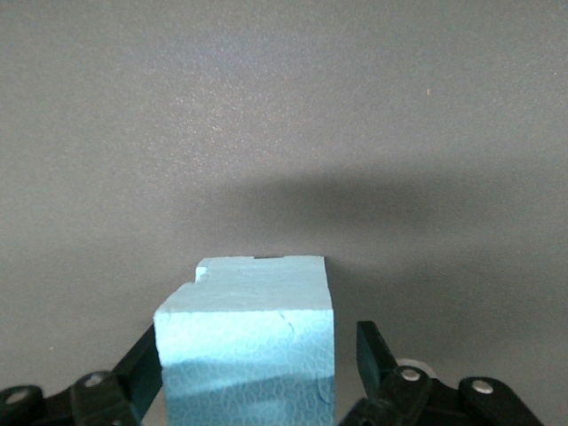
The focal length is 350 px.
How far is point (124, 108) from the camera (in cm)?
15.4
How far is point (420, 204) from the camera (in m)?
0.156
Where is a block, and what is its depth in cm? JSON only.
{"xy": [245, 333], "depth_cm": 10.9}
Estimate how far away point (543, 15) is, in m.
0.143
